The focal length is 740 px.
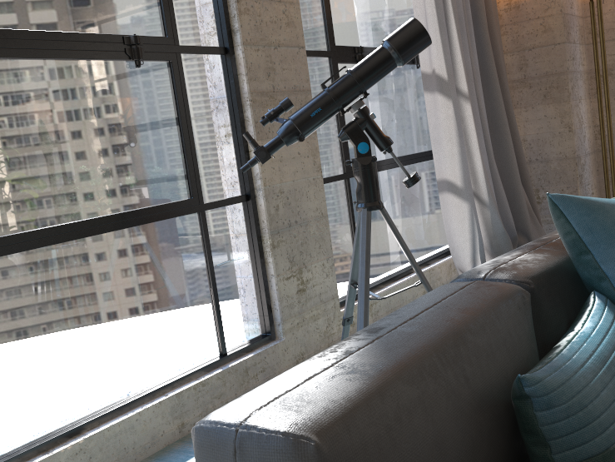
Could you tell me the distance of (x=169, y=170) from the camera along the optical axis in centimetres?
284

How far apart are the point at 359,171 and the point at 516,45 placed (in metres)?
3.09

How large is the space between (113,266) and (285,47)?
1.34 meters

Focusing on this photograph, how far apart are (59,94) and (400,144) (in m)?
2.31

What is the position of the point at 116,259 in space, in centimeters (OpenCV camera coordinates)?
(-67, 10, 262)

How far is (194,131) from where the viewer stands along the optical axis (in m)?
2.95

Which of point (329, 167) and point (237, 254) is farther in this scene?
point (329, 167)

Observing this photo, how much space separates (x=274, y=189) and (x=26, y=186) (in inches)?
45.4

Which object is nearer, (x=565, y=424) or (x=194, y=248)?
(x=565, y=424)

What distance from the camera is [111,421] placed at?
2.52 metres

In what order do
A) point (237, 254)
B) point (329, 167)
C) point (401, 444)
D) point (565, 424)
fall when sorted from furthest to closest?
point (329, 167)
point (237, 254)
point (565, 424)
point (401, 444)

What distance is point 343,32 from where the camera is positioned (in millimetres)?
3862

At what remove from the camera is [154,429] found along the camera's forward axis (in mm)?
2636

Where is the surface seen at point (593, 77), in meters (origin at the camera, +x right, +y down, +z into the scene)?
(2.14, -1.15, 5.47)

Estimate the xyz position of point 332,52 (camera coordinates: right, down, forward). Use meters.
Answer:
(0.13, -0.91, 3.76)

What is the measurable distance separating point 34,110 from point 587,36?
4.39 meters

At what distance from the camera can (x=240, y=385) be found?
3.01 m

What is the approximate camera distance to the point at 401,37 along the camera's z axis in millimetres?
2612

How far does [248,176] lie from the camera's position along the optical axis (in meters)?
3.17

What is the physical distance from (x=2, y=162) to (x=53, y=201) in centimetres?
21

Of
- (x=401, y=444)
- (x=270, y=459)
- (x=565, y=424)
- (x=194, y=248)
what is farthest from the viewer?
(x=194, y=248)

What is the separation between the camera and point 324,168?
3674mm

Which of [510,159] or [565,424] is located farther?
[510,159]
